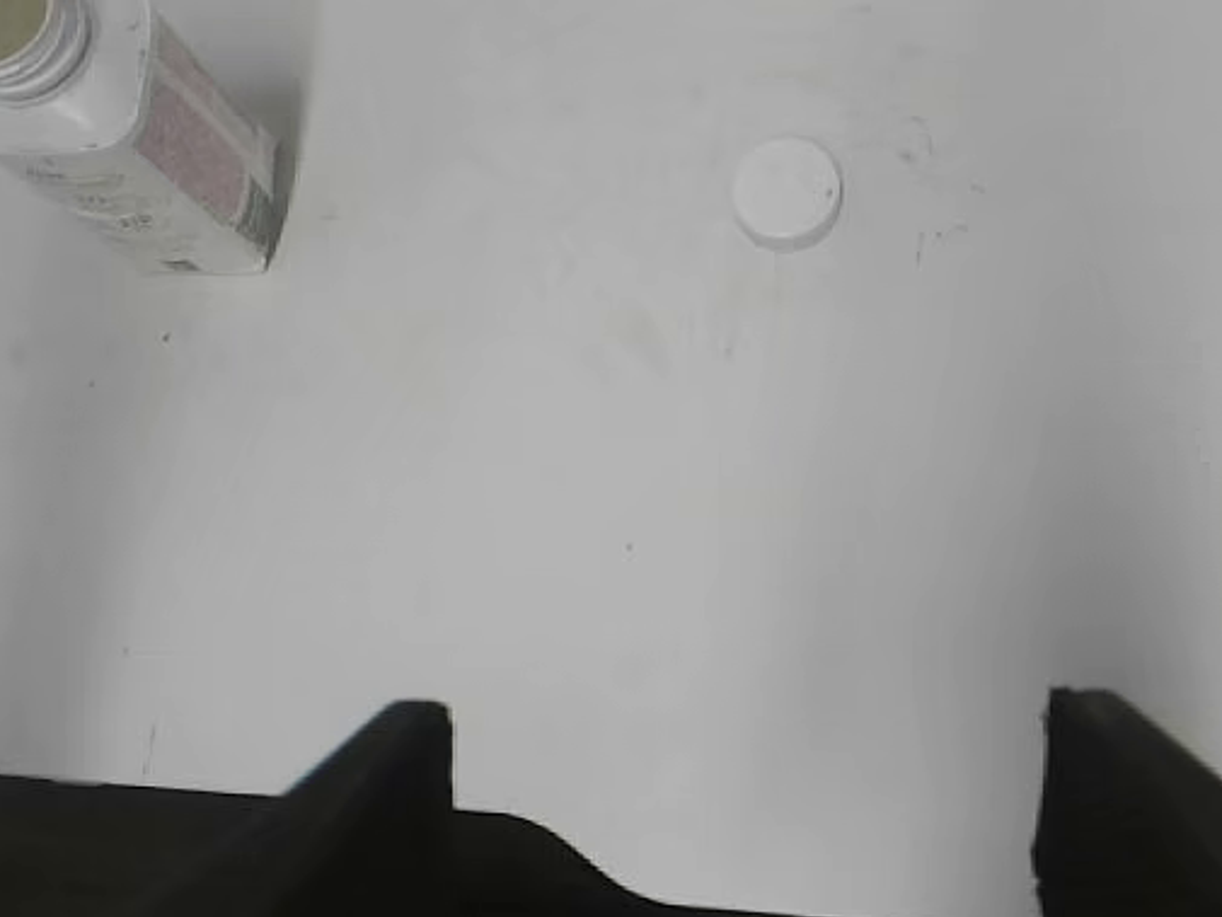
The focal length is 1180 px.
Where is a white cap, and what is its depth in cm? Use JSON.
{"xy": [790, 180], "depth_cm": 42.8}
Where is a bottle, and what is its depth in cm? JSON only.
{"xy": [102, 110], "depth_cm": 35.7}
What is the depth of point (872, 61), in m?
0.440
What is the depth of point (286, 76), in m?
0.465
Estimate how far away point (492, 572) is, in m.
0.416
